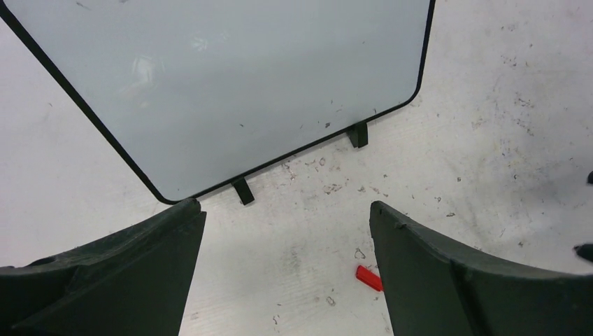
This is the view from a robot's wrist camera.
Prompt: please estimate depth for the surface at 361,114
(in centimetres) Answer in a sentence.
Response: From the viewpoint of this photo, the surface at 361,114 is 32.4 centimetres away.

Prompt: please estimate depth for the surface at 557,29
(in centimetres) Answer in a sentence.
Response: From the viewpoint of this photo, the surface at 557,29 is 41.3 centimetres away.

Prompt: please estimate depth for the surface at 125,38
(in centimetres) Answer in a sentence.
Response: From the viewpoint of this photo, the surface at 125,38 is 19.2 centimetres away.

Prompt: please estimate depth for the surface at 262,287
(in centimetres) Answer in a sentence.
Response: From the viewpoint of this photo, the surface at 262,287 is 32.1 centimetres away.

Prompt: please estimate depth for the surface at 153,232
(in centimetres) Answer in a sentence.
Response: From the viewpoint of this photo, the surface at 153,232 is 9.9 centimetres away.

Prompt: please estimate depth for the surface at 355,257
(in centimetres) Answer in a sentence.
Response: From the viewpoint of this photo, the surface at 355,257 is 33.7 centimetres away.

